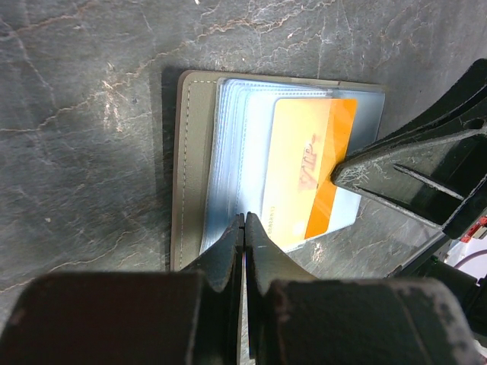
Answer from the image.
Determine how far the end effector tips are from the tan-orange credit card located at [312, 128].
59mm

